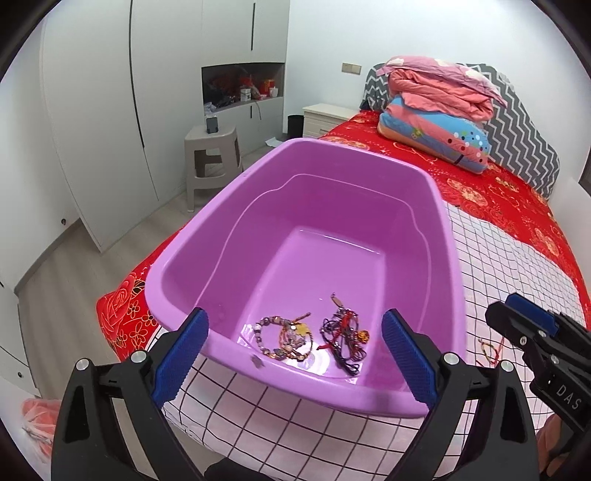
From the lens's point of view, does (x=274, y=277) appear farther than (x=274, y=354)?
Yes

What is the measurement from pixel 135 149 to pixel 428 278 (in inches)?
56.53

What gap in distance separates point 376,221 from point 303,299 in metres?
0.198

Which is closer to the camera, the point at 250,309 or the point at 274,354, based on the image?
the point at 274,354

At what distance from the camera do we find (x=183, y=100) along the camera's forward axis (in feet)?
3.538

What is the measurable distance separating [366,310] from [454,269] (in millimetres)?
194

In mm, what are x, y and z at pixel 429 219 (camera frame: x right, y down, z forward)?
(176, -36, 259)

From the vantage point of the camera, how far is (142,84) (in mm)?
775

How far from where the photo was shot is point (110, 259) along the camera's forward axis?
100.1cm

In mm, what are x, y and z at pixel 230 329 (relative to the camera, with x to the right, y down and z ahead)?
(-91, 114, 291)

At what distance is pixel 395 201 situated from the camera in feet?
1.201

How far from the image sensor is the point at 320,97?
180.9 centimetres

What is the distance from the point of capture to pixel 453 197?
0.667m

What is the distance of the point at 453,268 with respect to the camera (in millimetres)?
173

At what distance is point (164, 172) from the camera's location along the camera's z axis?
1243mm

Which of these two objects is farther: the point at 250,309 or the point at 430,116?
the point at 430,116

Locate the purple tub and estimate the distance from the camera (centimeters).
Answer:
(449, 266), 17.7 centimeters

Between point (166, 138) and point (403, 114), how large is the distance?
1.346 metres
